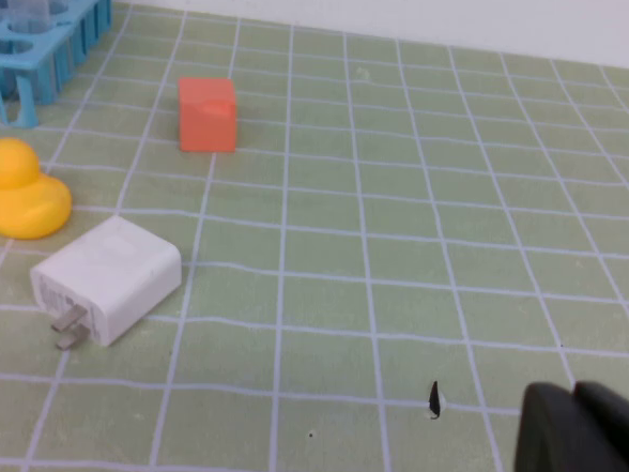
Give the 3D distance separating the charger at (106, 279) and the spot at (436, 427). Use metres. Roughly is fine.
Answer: Approx. 0.17 m.
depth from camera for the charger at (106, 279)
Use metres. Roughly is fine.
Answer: Approx. 0.30 m.
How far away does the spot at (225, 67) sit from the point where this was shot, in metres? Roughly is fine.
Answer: Approx. 0.54 m.
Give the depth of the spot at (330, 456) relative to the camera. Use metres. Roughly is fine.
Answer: Approx. 0.28 m.
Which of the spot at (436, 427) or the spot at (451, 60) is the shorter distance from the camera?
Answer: The spot at (436, 427).
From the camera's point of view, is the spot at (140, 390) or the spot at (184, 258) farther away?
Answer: The spot at (184, 258).
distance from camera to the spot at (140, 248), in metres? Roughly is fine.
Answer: Approx. 0.32 m.
